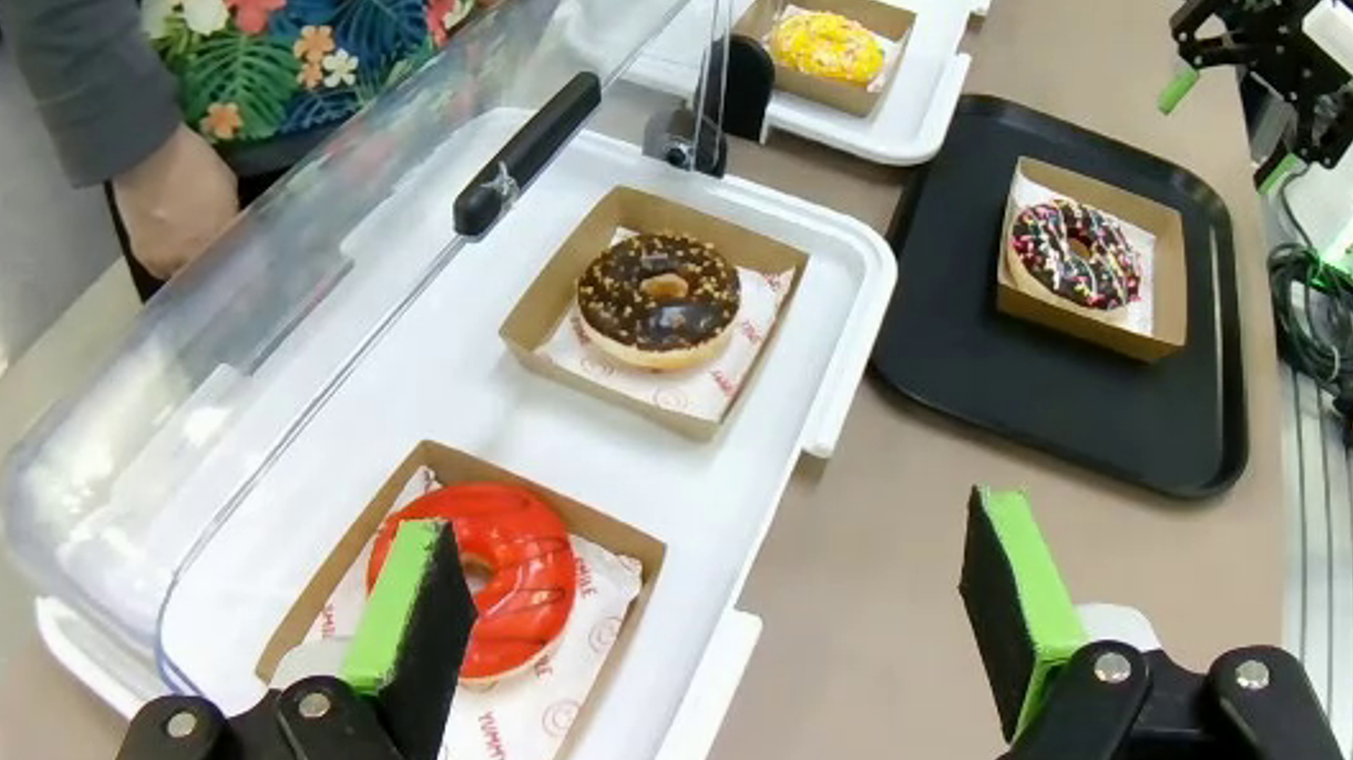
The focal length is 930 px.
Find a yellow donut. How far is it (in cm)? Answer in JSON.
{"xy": [824, 44], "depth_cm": 72.6}
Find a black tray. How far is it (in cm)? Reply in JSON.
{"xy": [1159, 426], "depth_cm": 51.1}
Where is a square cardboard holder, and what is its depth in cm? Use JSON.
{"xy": [1029, 300], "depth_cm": 54.4}
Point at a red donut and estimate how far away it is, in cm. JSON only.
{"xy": [505, 528], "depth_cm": 39.3}
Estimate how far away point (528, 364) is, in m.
0.487
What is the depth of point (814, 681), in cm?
38.8
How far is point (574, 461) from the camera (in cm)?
46.6
